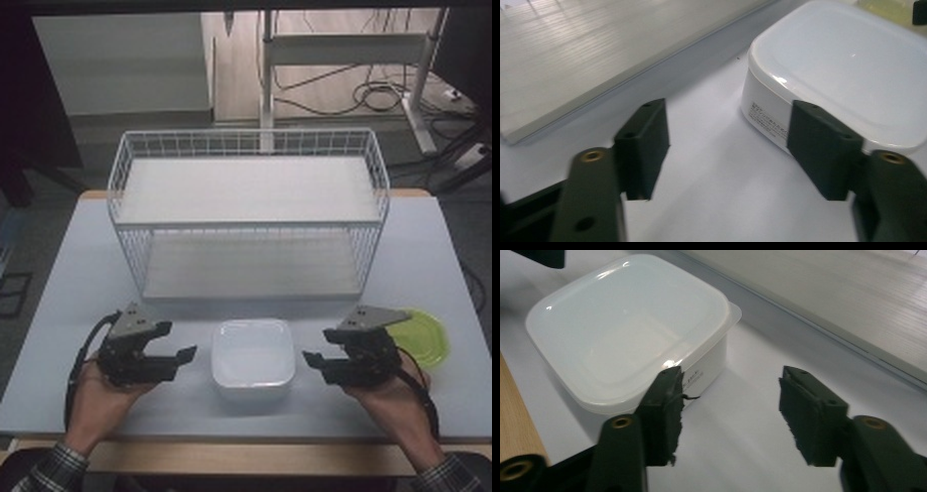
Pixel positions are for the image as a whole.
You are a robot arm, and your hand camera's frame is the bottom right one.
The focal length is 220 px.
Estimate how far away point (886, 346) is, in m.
0.179
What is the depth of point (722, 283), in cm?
26.0
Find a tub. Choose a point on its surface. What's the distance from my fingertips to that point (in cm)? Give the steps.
Where the fingertips would meet: at (730, 383), depth ≈ 11.2 cm
Tub: at (631, 326), depth ≈ 14.4 cm
Forward = object depth - fingertip depth = 14.4 - 11.2 = 3.2 cm
Right of the fingertips ≈ -6.3 cm
Down from the fingertips ≈ -3.6 cm
Total distance = sqrt(forward^2 + right^2 + down^2) = sqrt(3.2^2 + (-6.3)^2 + (-3.6)^2) = 7.9 cm
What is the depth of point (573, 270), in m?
0.296
